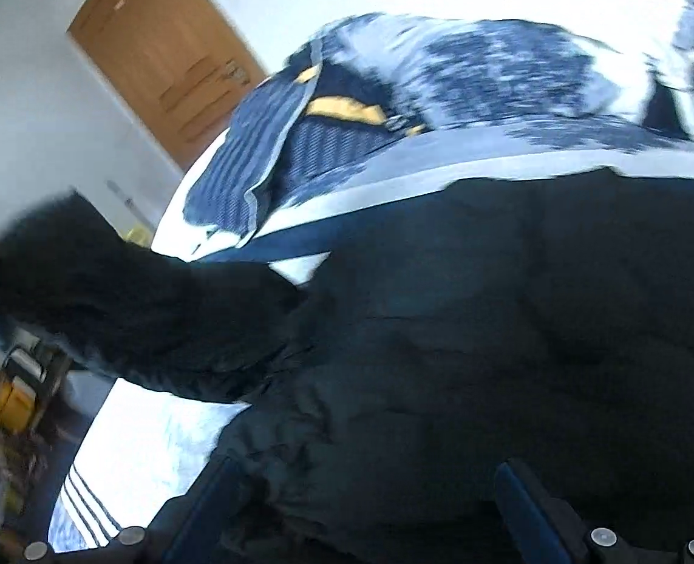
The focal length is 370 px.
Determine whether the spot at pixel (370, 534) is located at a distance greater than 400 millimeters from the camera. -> no
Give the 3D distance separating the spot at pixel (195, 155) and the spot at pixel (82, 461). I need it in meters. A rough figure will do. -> 2.20 meters
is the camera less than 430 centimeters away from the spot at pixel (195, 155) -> yes
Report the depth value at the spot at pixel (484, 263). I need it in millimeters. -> 326 millimeters
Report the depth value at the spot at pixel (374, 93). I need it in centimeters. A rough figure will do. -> 77 centimeters
